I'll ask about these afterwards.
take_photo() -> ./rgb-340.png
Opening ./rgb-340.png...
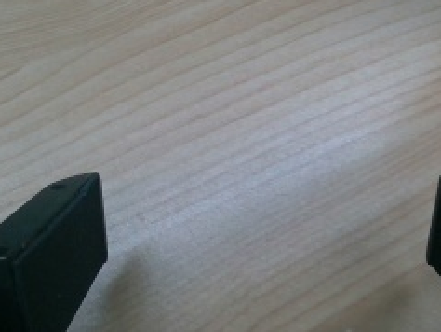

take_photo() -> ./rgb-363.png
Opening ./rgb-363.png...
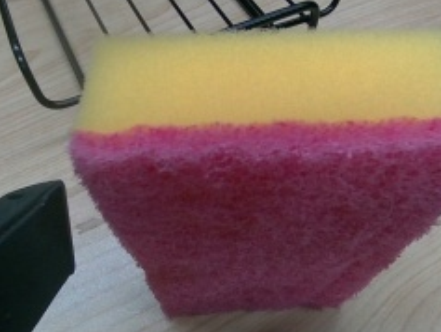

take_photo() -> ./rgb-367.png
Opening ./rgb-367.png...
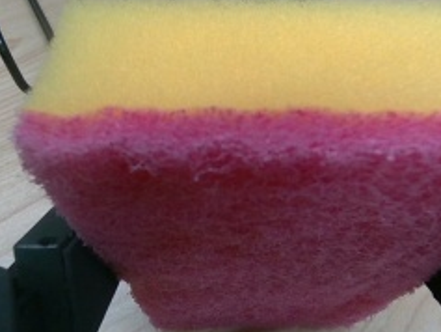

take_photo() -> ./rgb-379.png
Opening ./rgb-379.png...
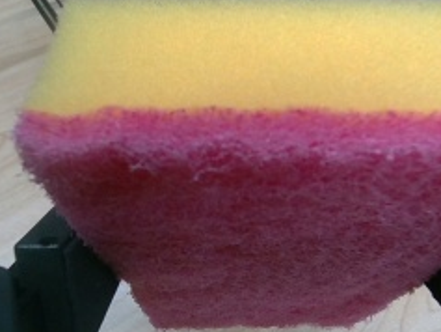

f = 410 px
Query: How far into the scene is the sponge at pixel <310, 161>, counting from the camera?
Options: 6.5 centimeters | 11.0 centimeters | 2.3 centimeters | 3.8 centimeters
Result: 3.8 centimeters
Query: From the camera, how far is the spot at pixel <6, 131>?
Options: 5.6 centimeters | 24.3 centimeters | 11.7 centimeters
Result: 24.3 centimeters
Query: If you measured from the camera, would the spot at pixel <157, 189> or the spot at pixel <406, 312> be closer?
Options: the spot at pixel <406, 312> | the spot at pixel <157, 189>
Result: the spot at pixel <157, 189>
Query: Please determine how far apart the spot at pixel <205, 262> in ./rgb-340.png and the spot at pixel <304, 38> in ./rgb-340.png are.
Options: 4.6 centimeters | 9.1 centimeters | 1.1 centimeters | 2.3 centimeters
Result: 9.1 centimeters
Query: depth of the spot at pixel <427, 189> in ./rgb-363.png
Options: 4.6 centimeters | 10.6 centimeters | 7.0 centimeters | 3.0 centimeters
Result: 7.0 centimeters
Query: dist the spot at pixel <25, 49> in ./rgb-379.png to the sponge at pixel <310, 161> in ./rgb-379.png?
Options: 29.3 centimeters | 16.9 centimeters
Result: 29.3 centimeters
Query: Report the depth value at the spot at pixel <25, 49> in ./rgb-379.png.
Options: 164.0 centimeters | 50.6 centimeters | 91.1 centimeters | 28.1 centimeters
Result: 28.1 centimeters
